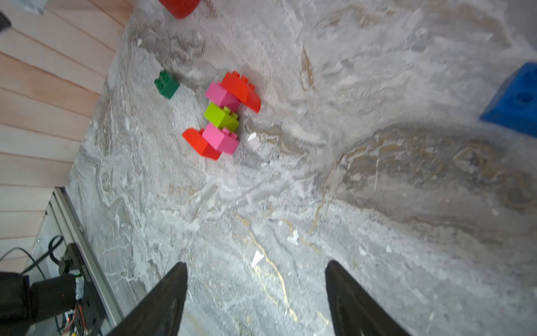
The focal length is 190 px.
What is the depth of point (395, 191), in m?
0.158
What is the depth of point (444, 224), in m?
0.141
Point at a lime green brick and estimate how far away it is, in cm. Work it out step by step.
Location: (222, 118)
Edges: (207, 108), (237, 127)
Size in pixels = sqrt((237 - 207)^2 + (127 - 108)^2) = 36 px
True size ≈ 4.3 cm
Distance from the camera = focal length * true size / size in pixels = 190 * 4.3 / 36 = 22.7 cm
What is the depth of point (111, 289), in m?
0.335
